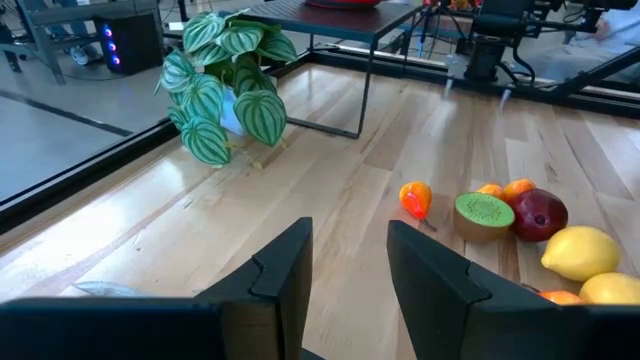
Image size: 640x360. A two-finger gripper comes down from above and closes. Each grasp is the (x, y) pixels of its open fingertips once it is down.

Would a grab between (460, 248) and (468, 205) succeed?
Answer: Yes

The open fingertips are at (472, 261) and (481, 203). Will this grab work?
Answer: Yes

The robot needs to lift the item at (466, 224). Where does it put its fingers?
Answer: [[428, 222], [522, 253]]

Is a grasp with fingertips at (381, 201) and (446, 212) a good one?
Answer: No

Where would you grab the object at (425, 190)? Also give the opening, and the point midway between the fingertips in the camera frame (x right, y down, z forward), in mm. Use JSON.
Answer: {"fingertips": [[391, 204], [436, 205]], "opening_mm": 47, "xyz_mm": [93, 22, 327]}

